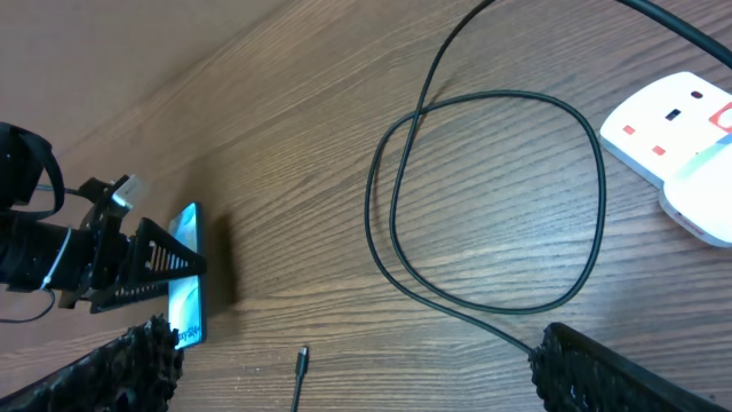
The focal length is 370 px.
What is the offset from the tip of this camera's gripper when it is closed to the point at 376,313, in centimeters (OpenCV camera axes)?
(1.3, 6.6, 25.1)

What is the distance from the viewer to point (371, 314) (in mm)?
348

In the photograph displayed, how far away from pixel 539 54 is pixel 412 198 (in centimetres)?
16.5

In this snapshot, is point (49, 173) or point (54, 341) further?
point (54, 341)

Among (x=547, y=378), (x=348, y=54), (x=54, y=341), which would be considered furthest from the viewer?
(x=54, y=341)

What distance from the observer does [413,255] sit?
33.8cm

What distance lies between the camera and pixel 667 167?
23.4cm

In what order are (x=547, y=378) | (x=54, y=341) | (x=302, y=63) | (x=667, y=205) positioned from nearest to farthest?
(x=547, y=378) < (x=667, y=205) < (x=302, y=63) < (x=54, y=341)

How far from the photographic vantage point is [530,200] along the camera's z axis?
0.297 metres

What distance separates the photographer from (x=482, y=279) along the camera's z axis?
30.4 centimetres

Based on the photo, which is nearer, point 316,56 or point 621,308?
point 621,308

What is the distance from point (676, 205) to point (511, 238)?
11.0 cm

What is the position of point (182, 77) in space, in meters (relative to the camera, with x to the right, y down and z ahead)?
(-0.287, -0.202, 0.587)

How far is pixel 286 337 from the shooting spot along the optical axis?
0.392 meters

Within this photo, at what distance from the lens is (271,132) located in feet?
1.513

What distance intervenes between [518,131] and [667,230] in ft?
0.414

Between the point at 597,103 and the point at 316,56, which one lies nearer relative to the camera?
the point at 597,103

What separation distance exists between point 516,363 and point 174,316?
35.0 centimetres

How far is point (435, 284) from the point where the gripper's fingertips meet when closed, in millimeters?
240

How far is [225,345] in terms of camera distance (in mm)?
433

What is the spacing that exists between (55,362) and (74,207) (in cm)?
27.1

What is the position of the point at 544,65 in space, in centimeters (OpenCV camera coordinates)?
(15.4, -11.7, 31.0)

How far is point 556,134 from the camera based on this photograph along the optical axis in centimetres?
29.6

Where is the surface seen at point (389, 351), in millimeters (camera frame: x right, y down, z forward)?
(24, 132, 332)

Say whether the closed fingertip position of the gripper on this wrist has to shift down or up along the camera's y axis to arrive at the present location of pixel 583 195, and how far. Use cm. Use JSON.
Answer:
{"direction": "up", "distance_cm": 4.2}

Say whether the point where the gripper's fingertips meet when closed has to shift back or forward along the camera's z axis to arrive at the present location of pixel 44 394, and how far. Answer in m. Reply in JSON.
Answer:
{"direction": "back", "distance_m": 0.037}

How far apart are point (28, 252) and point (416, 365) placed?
1.111 ft
